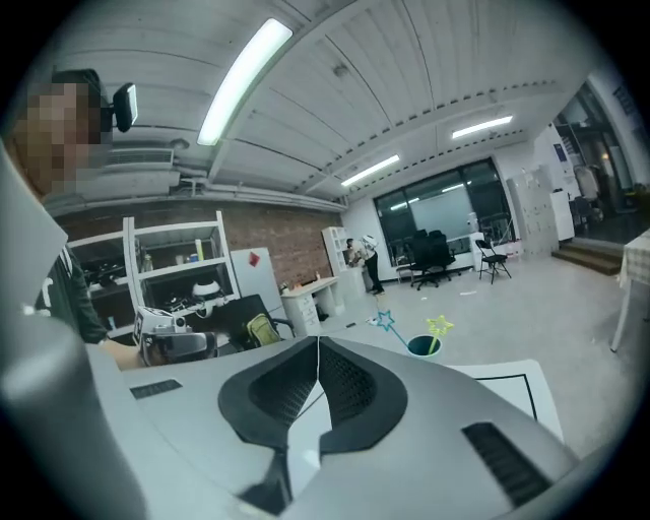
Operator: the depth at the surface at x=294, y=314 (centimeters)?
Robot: 244.1 cm
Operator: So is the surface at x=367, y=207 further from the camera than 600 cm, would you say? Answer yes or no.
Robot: No
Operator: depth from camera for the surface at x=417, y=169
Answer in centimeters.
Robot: 343.3 cm
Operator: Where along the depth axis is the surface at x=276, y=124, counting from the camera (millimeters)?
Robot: 1500 mm
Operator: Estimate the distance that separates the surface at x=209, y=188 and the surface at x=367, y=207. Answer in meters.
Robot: 4.050 m
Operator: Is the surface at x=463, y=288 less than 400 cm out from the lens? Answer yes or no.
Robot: Yes
